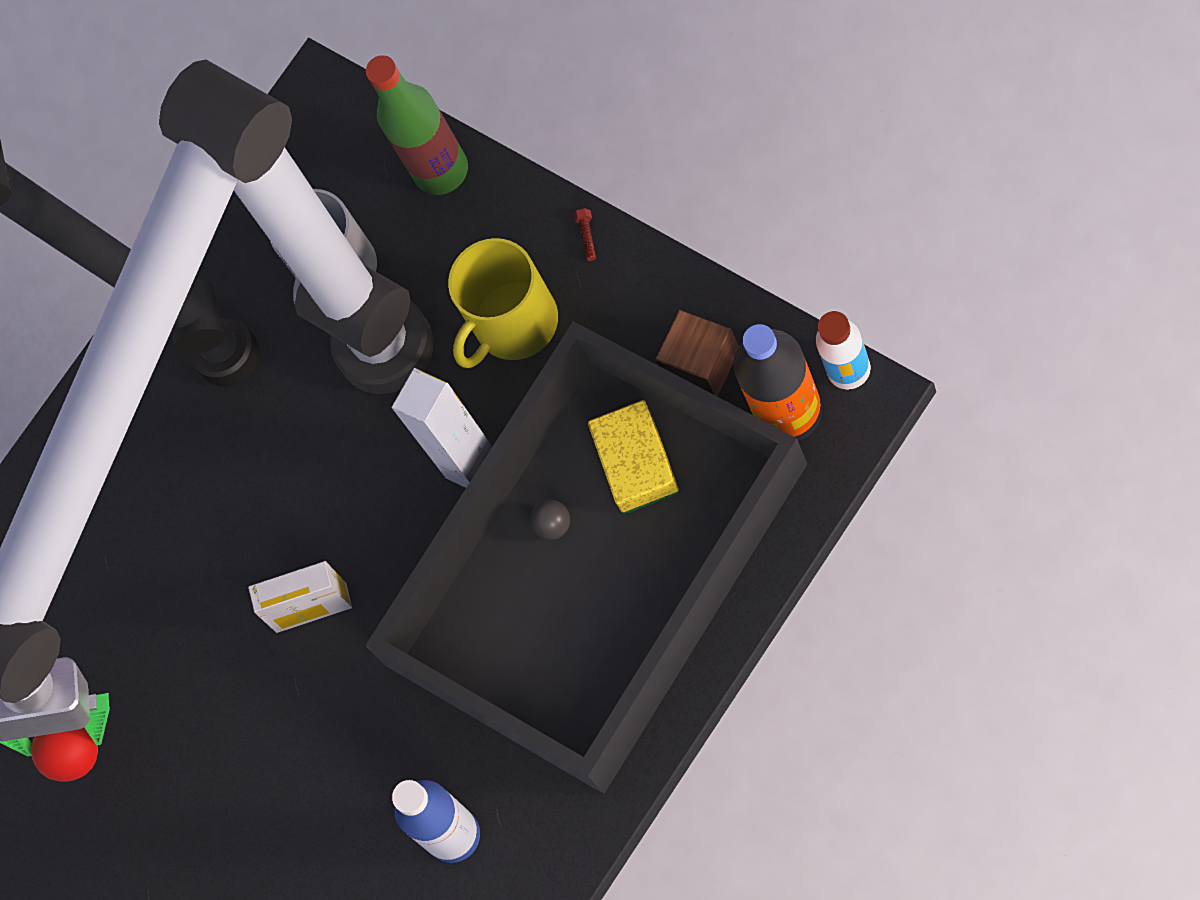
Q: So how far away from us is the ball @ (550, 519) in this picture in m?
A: 2.92
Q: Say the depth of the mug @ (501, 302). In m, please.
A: 3.05
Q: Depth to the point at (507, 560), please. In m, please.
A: 2.95
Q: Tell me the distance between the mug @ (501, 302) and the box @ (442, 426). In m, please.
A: 0.25
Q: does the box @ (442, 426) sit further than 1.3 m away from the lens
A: yep
